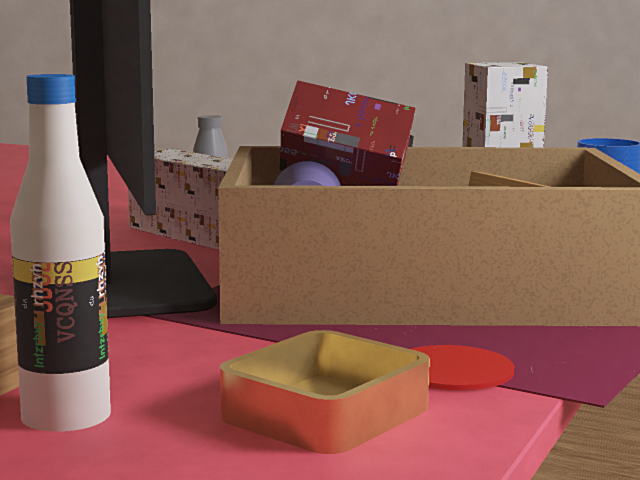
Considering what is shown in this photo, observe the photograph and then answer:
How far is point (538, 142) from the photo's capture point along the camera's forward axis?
4.131 feet

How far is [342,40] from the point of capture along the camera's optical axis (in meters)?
4.18

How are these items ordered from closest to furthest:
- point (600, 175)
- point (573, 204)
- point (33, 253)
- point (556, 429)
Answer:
1. point (33, 253)
2. point (556, 429)
3. point (573, 204)
4. point (600, 175)

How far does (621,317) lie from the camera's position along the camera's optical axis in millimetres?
975

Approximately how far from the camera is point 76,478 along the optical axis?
672 mm

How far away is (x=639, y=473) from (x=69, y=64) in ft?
8.72

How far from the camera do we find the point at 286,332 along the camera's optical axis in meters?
0.95

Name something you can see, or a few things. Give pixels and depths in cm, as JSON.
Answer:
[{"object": "coaster", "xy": [465, 367], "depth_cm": 85.5}, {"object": "box", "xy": [346, 134], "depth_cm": 110.9}]

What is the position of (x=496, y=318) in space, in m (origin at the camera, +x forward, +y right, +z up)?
(0.975, 0.153, -0.068)

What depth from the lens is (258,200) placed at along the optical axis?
3.126 ft

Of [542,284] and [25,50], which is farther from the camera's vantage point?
[25,50]

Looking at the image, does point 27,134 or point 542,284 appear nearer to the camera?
point 542,284

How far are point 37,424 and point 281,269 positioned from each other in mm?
286

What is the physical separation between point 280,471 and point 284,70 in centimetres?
359.7

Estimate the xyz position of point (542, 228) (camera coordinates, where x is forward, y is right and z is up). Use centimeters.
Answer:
(95.8, 19.0, 1.0)

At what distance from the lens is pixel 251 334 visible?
947 mm

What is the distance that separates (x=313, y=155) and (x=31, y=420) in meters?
0.47

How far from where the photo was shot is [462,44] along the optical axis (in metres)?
4.20
